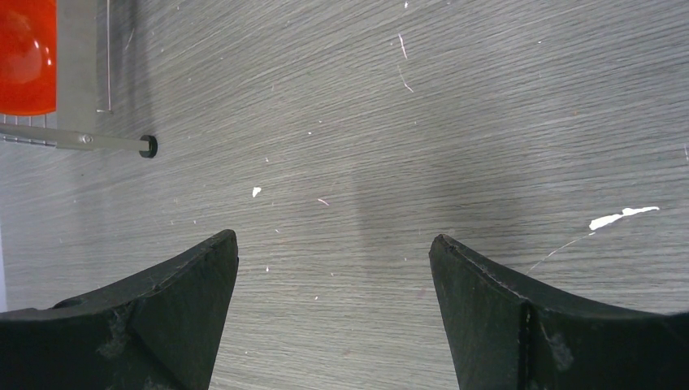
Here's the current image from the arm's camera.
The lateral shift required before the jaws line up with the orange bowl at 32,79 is 268 mm left.
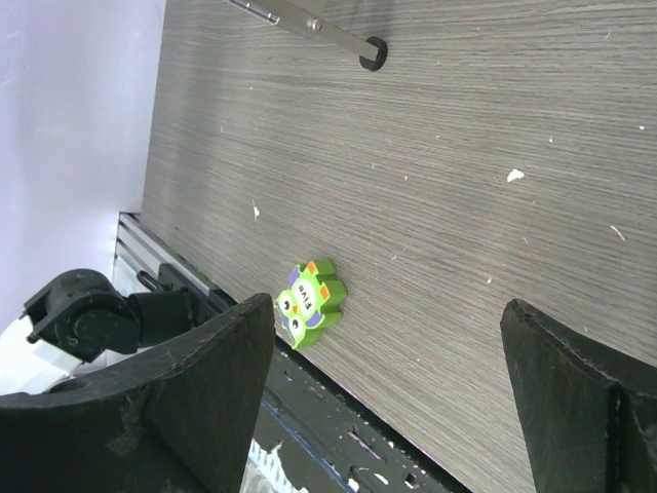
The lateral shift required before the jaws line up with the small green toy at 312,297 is 62 mm left.
